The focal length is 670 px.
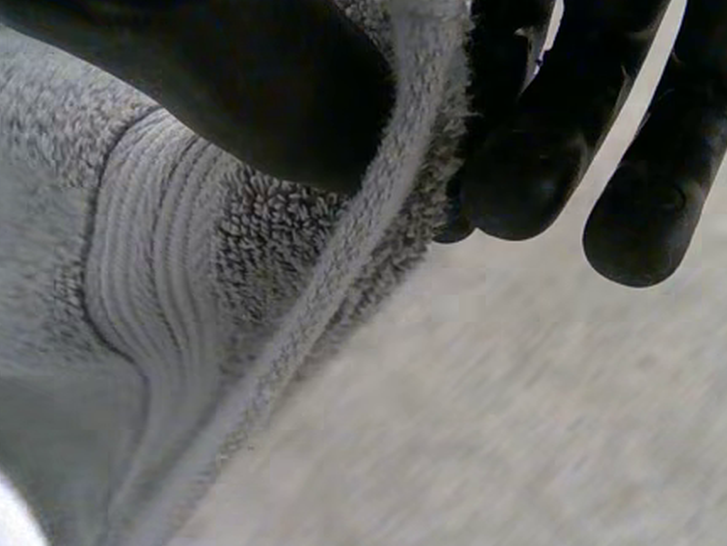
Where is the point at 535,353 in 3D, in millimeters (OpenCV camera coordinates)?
(146, 68, 553)

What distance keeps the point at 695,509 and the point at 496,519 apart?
0.162 m

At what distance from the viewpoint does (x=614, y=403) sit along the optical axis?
53.5 cm

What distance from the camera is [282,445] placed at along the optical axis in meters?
0.583

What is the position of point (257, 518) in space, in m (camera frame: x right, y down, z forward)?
(-0.091, 0.212, 0.579)

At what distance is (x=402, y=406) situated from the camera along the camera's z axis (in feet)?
1.863

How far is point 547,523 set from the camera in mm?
532

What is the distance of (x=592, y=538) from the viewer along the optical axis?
0.523 m

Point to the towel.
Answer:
[29, 228]

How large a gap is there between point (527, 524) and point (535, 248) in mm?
233

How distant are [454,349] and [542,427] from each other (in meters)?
0.098

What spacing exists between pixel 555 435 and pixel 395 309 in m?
0.173

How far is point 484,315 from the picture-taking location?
566 millimetres

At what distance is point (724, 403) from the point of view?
519 mm

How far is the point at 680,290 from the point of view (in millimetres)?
538
